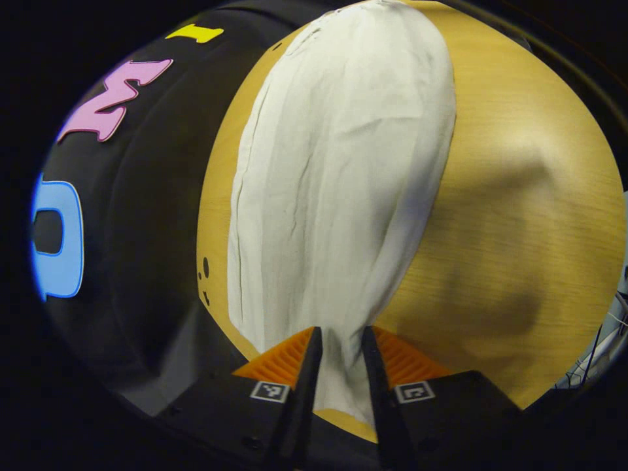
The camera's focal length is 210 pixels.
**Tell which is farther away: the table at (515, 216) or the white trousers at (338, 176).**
The white trousers

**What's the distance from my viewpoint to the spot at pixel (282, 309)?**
About 206mm

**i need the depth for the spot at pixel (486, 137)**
About 75mm

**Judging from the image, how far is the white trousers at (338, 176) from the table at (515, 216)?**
About 118mm

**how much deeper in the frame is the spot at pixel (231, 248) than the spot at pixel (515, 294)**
About 240mm

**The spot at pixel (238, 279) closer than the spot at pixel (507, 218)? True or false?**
False

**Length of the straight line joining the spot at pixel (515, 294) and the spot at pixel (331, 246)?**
About 127mm

